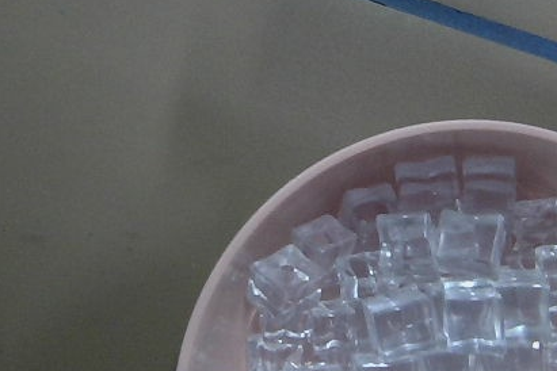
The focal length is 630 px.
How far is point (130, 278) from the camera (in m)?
0.310
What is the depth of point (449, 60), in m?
0.317
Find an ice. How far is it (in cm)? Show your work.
Location: (469, 238)
Opposite edges: (439, 242), (504, 247)
Apparent size = sqrt((504 - 439)^2 + (247 - 242)^2) = 65 px
Real size ≈ 2.6 cm
Distance = focal length * real size / apparent size = 630 * 2.6 / 65 = 25.2 cm
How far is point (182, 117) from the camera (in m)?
0.314
